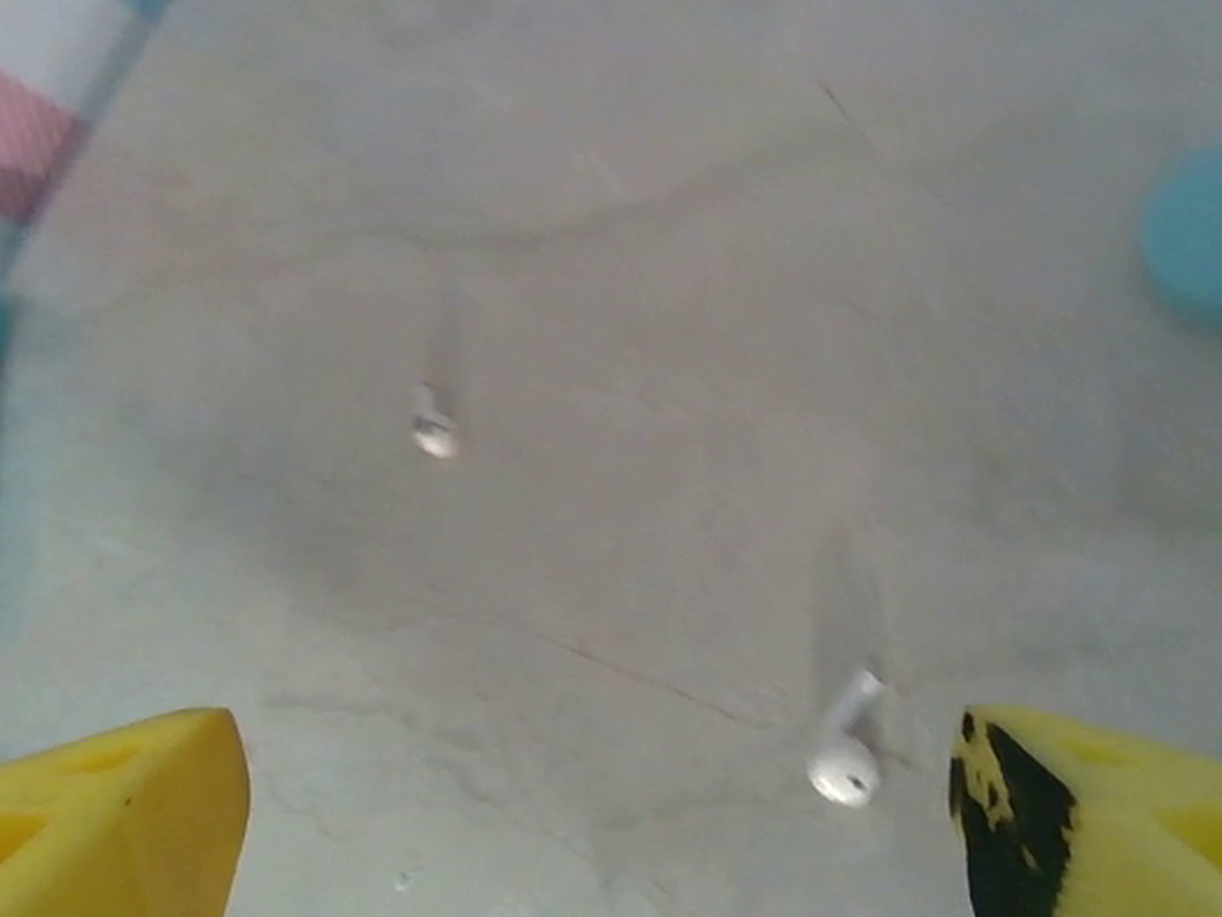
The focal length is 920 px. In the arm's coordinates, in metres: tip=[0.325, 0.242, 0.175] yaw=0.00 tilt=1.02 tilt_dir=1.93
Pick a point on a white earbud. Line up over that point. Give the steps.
White earbud: pixel (843, 766)
Where the gripper would land: (923, 818)
Error right in the image ≈ -0.015 m
Error up in the image ≈ 0.011 m
Image right, in the arm's axes = (cos(yaw), sin(yaw)) = (cos(0.00), sin(0.00)) = (1.000, 0.000)
Image up, in the arm's axes = (-sin(yaw), cos(yaw)) = (0.000, 1.000)
Move = error right · image right + error up · image up = -0.015 · (1.000, 0.000) + 0.011 · (0.000, 1.000) = (-0.015, 0.011) m
New position = tip + move = (0.325, 0.242) + (-0.015, 0.011) = (0.310, 0.253) m
Distance to move = √((-0.015)² + 0.011²) = 0.019 m
Lined up before the move (within 0.02 m)? 0.019 < 0.02, so yes
